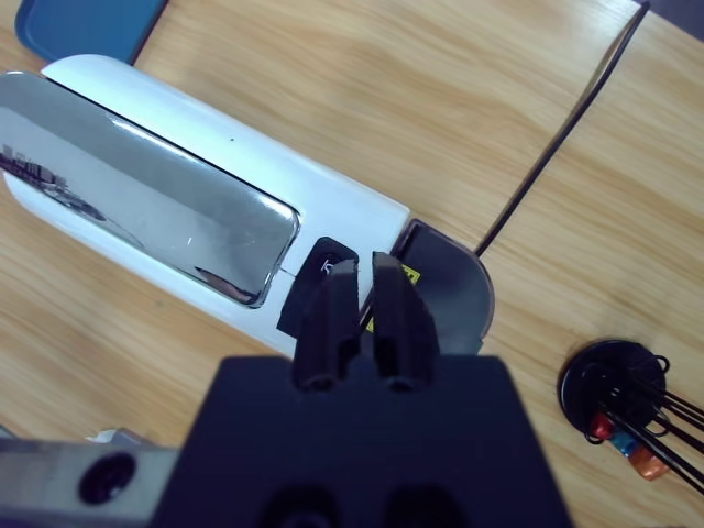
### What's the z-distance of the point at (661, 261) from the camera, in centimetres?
33.3

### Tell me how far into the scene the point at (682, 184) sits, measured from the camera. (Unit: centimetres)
32.3

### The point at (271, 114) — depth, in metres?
0.352

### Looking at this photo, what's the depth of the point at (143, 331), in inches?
15.3

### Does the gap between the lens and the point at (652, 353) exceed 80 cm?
No.

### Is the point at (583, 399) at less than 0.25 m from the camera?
No.

